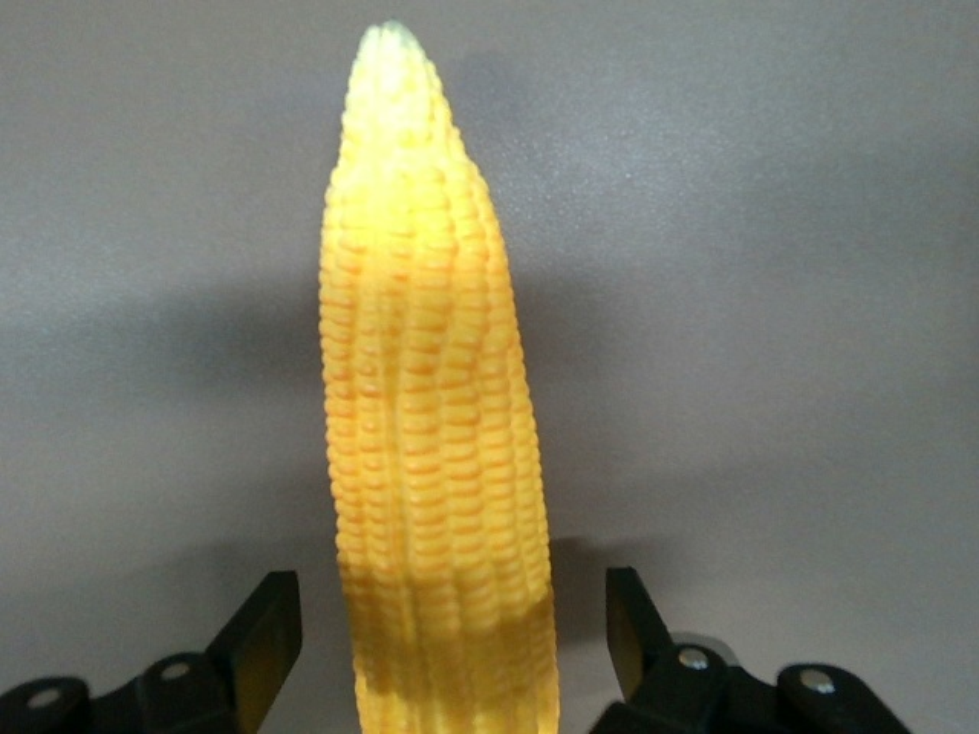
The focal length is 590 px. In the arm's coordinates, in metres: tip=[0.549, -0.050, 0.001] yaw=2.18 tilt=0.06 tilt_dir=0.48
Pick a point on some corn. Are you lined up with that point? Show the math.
Corn: pixel (444, 558)
Going straight down, the gripper lands at: (454, 584)
Error right in the picture ≈ 0.001 m
Error up in the picture ≈ 0.025 m
Picture right, in the arm's axes = (cos(yaw), sin(yaw)) = (cos(2.18), sin(2.18)) = (-0.572, 0.820)
Picture up, in the arm's axes = (-sin(yaw), cos(yaw)) = (-0.820, -0.572)
Move = error right * picture right + error up * picture up = 0.001 * (-0.572, 0.820) + 0.025 * (-0.820, -0.572) = (-0.021, -0.013) m
New position = tip + move = (0.549, -0.050) + (-0.021, -0.013) = (0.528, -0.063) m
Distance to move = sqrt((-0.021)^2 + (-0.013)^2) = 0.025 m
Lined up (within 0.02 m)? 0.025 >= 0.02, so no
